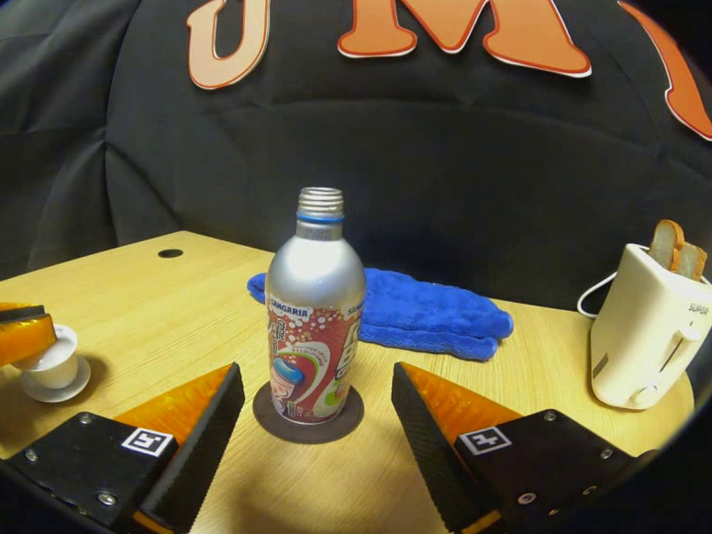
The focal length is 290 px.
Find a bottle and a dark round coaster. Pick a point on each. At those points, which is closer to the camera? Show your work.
Bottle: pixel (314, 300), depth ≈ 14.1 cm
Dark round coaster: pixel (305, 433), depth ≈ 17.7 cm
Comparison: 14.1 < 17.7
Answer: bottle
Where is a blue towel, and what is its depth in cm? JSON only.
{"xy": [419, 317], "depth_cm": 31.3}
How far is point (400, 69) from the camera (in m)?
0.308
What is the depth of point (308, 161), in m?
0.447
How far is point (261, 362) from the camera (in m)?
0.262
